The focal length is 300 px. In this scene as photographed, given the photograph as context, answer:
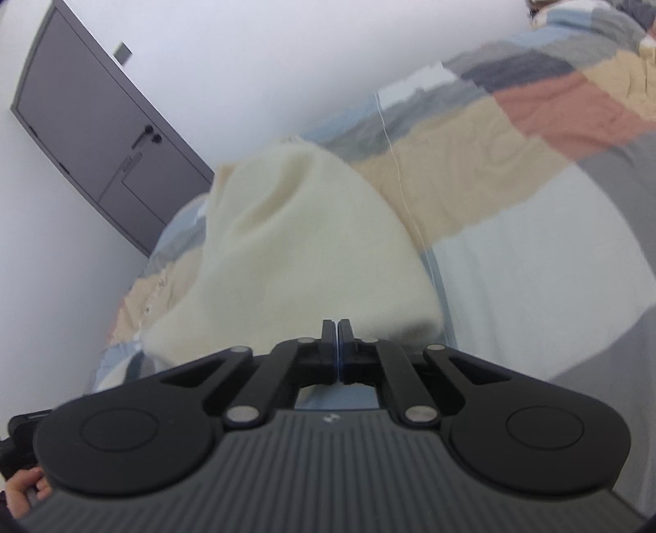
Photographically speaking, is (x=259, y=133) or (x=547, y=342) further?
(x=259, y=133)

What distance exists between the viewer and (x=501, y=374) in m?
0.068

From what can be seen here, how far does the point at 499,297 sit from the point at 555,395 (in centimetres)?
16.4

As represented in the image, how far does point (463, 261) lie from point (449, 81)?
0.419 meters

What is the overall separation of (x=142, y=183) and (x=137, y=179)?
36 millimetres

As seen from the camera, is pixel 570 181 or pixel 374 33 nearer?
pixel 570 181

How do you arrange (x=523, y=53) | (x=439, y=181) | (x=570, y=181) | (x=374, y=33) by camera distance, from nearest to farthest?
(x=570, y=181), (x=439, y=181), (x=523, y=53), (x=374, y=33)

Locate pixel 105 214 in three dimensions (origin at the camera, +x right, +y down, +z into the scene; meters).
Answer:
(-1.429, -0.253, 1.535)

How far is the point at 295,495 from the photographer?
36 mm

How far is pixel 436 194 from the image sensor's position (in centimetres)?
31.6

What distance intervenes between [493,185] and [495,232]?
0.222ft

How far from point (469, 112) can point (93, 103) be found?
64.36 inches

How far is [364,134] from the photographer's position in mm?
517

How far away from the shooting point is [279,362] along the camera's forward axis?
8.3 cm

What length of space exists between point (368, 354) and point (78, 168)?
2007mm

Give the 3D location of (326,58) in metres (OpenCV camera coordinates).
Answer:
(-0.013, -0.731, 0.965)

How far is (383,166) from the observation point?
1.347ft

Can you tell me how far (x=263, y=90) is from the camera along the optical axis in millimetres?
1065

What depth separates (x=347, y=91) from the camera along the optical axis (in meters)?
1.054

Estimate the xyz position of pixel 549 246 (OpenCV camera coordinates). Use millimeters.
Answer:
(173, -7, 195)

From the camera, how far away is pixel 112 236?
157.1 centimetres

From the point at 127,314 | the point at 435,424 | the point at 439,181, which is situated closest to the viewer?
the point at 435,424

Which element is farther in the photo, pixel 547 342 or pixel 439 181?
pixel 439 181
